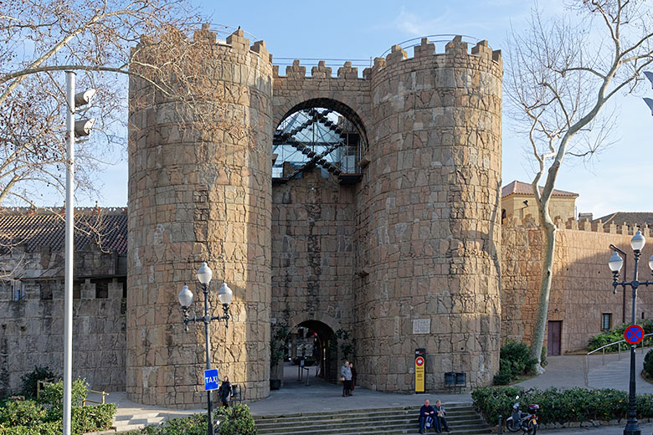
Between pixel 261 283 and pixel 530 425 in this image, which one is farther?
pixel 261 283

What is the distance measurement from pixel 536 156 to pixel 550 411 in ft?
35.1

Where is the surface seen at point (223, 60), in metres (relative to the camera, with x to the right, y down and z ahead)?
(-3.37, -5.15, 25.27)

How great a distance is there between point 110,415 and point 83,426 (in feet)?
2.96

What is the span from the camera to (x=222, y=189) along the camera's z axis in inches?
981

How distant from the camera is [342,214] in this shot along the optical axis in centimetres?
3041

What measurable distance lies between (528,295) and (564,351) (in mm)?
3313

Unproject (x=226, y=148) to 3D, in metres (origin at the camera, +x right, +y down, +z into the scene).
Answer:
(-3.25, -2.24, 25.02)

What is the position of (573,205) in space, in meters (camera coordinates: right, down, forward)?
(13.49, -0.66, 41.97)

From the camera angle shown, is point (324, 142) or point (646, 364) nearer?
point (646, 364)

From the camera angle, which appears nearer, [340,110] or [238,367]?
[238,367]

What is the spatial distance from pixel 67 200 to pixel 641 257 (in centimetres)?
2854

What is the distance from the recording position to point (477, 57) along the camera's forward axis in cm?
2666

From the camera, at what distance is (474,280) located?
84.3 ft

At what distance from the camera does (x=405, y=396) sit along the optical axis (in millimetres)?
24828

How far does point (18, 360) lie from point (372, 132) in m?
15.4

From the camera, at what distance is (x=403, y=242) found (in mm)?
26266

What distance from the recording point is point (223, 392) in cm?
2255

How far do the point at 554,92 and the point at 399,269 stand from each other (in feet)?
29.2

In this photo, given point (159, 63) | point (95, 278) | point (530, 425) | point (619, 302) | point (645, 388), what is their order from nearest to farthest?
point (159, 63) → point (530, 425) → point (645, 388) → point (95, 278) → point (619, 302)

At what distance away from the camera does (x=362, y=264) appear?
94.6ft

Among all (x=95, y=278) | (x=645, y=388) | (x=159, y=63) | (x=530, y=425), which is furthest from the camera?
(x=95, y=278)

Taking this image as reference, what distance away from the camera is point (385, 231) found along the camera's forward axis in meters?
26.9
